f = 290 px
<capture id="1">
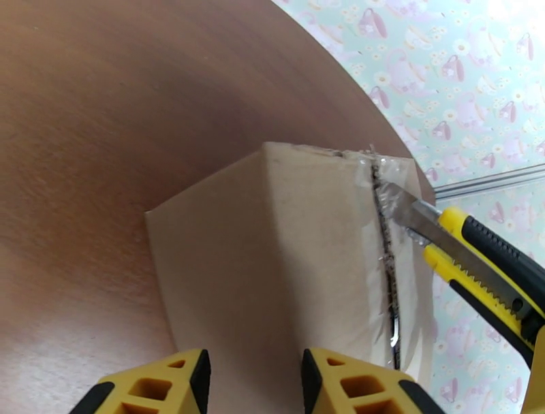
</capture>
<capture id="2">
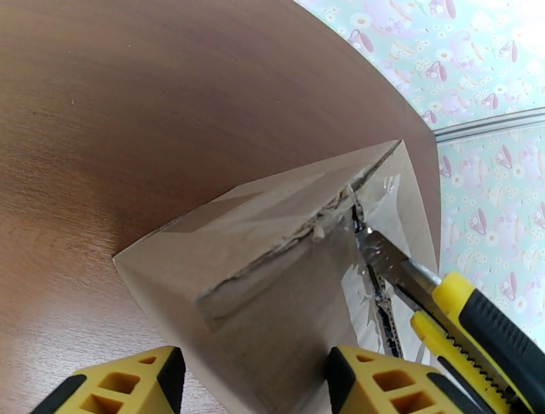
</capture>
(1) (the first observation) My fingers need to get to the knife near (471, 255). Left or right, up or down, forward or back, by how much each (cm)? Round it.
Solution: Should be 8 centimeters right, 3 centimeters up and 1 centimeter forward.
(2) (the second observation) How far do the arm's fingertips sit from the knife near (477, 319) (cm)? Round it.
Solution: 7 centimeters away.
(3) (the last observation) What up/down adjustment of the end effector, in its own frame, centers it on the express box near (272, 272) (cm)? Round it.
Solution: 4 centimeters up in the tool frame.
